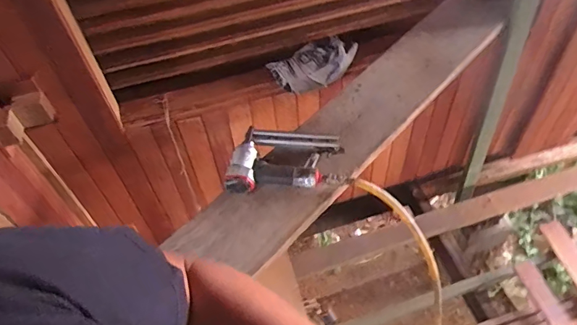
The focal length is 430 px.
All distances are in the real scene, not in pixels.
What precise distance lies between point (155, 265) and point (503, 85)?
142.2cm

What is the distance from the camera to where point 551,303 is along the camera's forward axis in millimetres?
1392

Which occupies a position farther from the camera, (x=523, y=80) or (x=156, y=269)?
(x=523, y=80)

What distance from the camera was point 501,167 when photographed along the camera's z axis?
177.7 cm

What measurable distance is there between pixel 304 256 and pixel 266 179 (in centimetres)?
74.3

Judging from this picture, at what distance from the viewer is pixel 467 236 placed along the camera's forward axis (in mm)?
2247

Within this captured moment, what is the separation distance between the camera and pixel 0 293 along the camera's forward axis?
22.6 centimetres

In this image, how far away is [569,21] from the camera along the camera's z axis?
50.70 inches

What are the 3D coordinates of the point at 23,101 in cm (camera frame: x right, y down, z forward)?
(-55.2, -12.7, 90.4)

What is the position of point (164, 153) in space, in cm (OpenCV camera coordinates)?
(-34.3, -2.5, 119.9)

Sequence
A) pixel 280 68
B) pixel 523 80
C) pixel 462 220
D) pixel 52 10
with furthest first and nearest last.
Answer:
1. pixel 462 220
2. pixel 523 80
3. pixel 280 68
4. pixel 52 10

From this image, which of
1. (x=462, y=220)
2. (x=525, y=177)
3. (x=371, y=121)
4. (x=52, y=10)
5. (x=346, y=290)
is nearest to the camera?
(x=52, y=10)

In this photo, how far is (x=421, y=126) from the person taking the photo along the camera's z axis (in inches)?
60.33

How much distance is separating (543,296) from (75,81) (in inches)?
59.31

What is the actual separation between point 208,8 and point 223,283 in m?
0.910

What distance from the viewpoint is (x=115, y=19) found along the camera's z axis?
106.3cm

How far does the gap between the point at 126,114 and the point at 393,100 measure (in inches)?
26.62

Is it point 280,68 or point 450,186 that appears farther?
point 450,186

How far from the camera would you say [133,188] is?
123.7 cm

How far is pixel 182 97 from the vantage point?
1150 mm

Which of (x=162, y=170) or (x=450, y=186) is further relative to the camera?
(x=450, y=186)

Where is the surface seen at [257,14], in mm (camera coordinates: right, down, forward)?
(-84, -400, 1174)

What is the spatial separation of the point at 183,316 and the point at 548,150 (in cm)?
185.1
